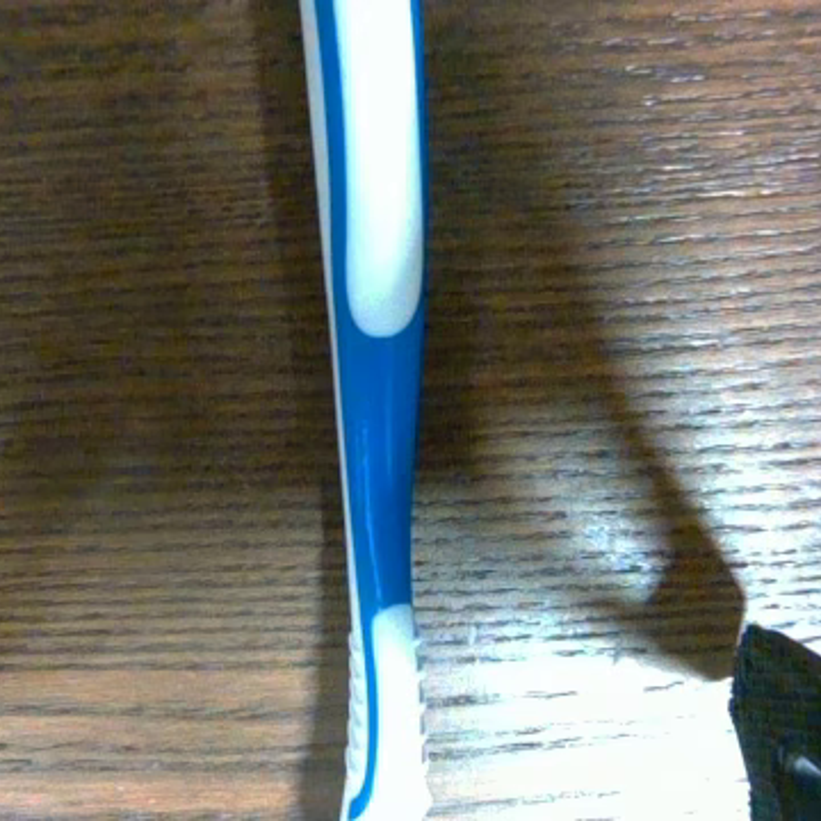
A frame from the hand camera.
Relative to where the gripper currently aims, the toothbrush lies 0.1 inches to the right and 2.9 inches up.
